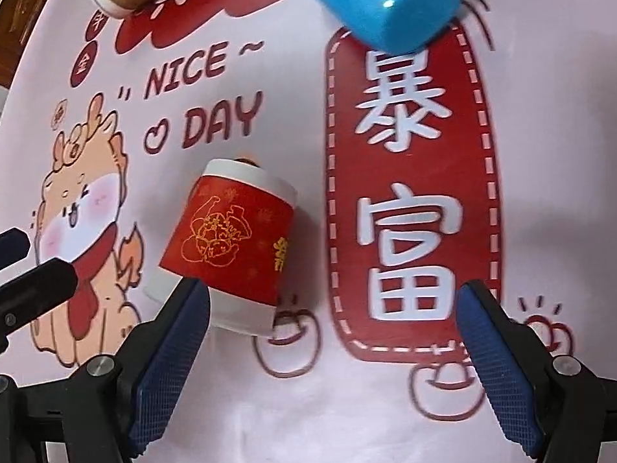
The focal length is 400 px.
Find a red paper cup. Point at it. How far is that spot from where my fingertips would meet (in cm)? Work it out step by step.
Where the fingertips would meet: pixel (335, 294), depth ≈ 12.9 cm
Red paper cup: pixel (229, 238), depth ≈ 18.2 cm
Forward = object depth - fingertip depth = 18.2 - 12.9 = 5.3 cm
Right of the fingertips ≈ -4.9 cm
Down from the fingertips ≈ -1.1 cm
Total distance = √(forward² + right² + down²) = √(5.3² + (-4.9)² + (-1.1)²) = 7.3 cm
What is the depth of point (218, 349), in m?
0.23
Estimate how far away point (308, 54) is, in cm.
26.0
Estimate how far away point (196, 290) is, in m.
0.11
